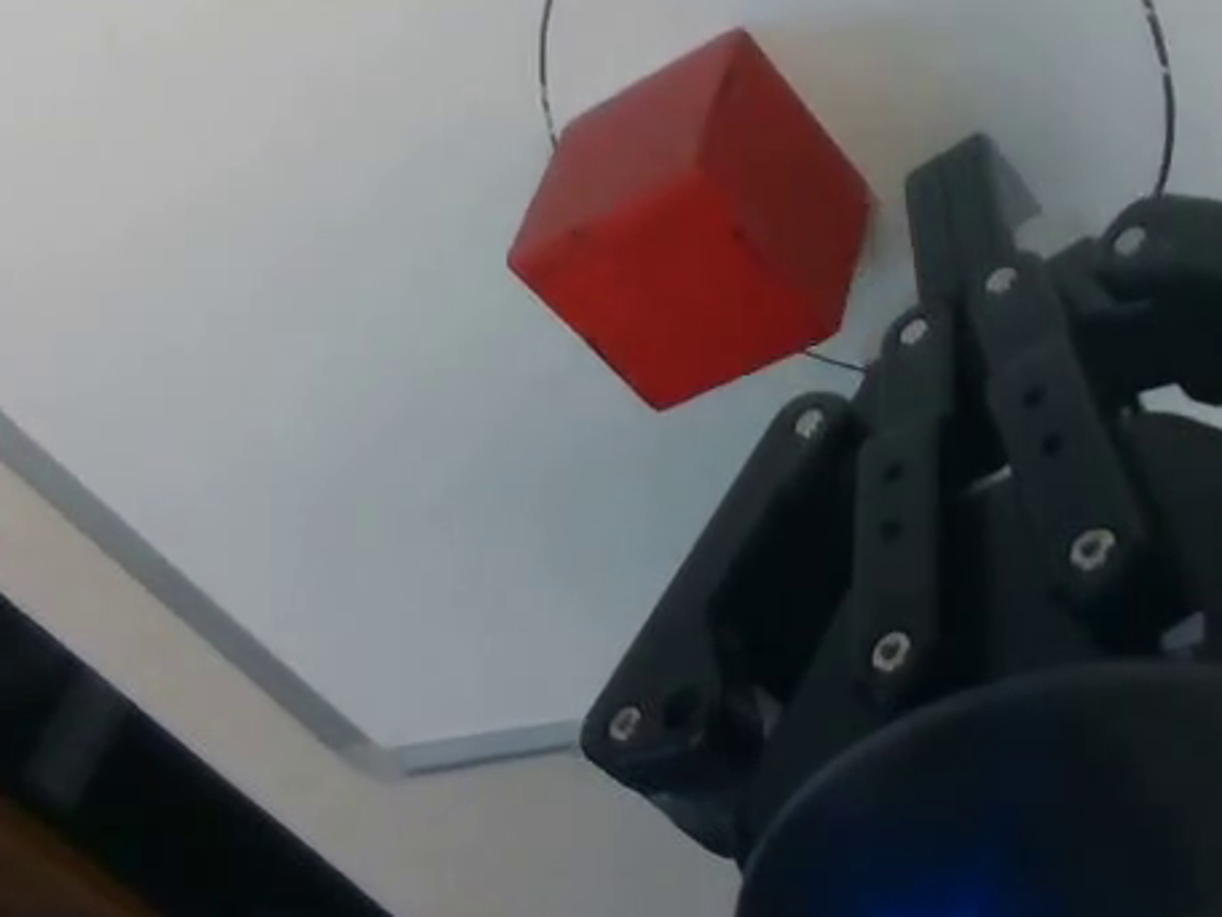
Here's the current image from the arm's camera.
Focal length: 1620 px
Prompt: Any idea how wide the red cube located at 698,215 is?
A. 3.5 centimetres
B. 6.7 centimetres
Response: B

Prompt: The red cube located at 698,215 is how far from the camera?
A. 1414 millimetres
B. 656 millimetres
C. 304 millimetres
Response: C

